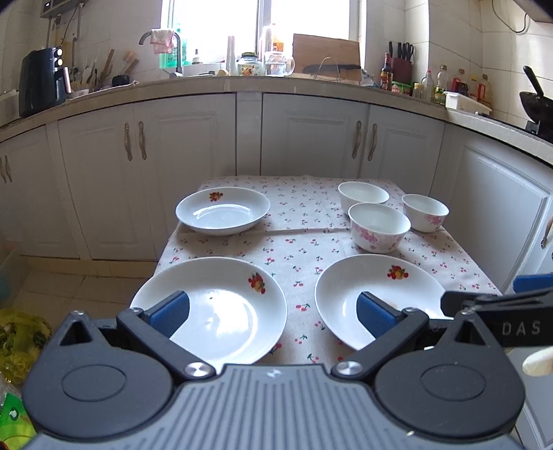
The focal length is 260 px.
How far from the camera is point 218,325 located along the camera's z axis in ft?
0.915

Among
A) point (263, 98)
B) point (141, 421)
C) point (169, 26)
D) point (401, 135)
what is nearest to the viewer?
point (141, 421)

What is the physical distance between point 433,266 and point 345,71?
42.45 inches

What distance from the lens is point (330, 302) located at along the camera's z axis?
0.300 m

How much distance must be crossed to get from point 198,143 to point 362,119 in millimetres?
582

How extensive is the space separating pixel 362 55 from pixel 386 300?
1.325m

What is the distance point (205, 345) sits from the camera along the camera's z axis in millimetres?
256

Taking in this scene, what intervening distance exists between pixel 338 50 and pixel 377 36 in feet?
0.956

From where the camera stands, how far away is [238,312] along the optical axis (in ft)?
0.975

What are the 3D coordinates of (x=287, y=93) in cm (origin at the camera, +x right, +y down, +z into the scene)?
(4.2, -45.6, 76.0)

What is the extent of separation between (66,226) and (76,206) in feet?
0.462

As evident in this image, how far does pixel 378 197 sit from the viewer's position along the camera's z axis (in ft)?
1.714

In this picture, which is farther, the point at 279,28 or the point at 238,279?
the point at 279,28

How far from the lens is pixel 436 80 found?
920mm

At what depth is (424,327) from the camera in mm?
79

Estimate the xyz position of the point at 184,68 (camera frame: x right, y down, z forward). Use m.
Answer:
(-0.449, -0.824, 1.049)

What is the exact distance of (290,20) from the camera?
103.1 centimetres

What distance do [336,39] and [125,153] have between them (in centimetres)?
113.5

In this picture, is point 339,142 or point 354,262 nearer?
point 354,262

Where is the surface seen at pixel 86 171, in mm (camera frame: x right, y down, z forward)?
(-743, -243, 804)

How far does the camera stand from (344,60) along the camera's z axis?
3.393 feet

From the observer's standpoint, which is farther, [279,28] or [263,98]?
[279,28]

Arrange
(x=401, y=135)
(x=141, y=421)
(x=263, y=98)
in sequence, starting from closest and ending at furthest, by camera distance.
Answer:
(x=141, y=421)
(x=263, y=98)
(x=401, y=135)
